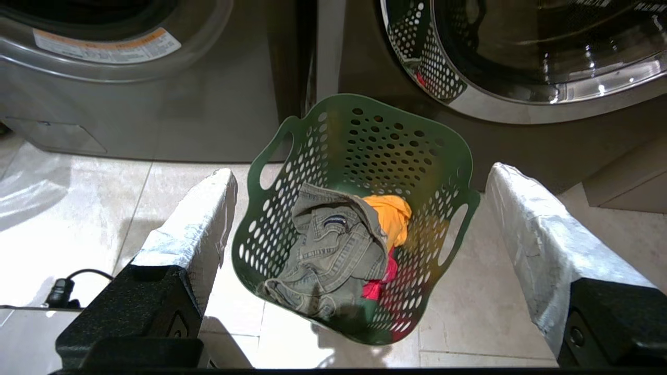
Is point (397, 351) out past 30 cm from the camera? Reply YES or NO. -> YES
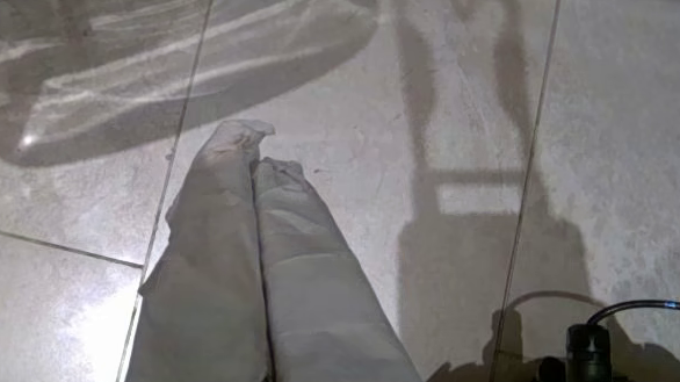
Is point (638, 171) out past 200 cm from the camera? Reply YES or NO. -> NO
